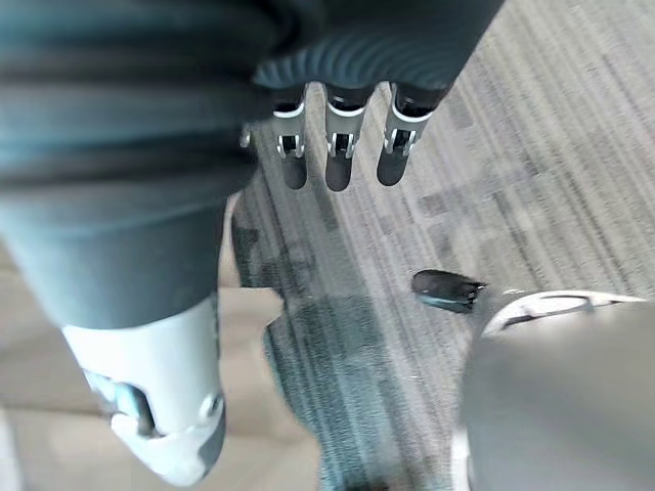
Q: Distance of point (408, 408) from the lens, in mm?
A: Depth: 579mm.
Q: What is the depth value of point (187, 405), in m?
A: I'd say 0.073m.
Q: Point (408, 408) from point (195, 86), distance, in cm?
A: 64.3cm
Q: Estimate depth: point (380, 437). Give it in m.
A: Around 0.588m.
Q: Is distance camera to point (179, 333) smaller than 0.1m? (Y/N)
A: Y
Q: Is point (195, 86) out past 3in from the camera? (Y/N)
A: N
